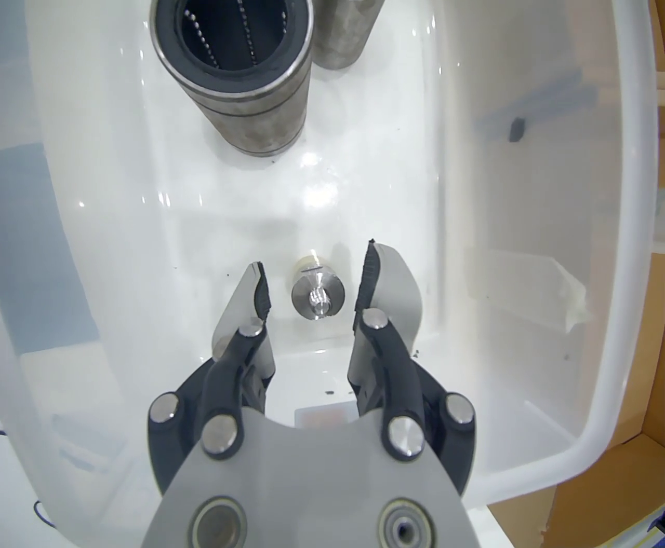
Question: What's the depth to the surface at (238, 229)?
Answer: 149 mm

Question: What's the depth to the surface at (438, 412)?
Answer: 67 mm

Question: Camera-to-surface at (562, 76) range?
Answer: 79 mm

